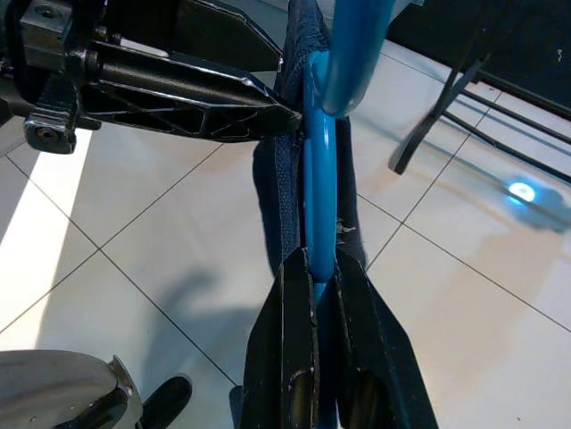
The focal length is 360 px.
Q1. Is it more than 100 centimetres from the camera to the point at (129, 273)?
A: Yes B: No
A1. B: No

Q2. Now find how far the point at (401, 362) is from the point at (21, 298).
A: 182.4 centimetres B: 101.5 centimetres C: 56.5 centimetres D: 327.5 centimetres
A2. B: 101.5 centimetres

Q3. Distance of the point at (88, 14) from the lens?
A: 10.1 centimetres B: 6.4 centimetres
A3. A: 10.1 centimetres

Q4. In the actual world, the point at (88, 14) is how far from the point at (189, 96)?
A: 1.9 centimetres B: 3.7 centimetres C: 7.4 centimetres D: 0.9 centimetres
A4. B: 3.7 centimetres

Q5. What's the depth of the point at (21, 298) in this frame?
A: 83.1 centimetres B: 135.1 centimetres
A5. A: 83.1 centimetres

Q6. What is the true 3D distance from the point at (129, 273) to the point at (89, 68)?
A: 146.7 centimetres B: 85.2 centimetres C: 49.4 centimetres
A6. B: 85.2 centimetres

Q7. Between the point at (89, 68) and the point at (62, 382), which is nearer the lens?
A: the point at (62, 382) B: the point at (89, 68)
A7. B: the point at (89, 68)

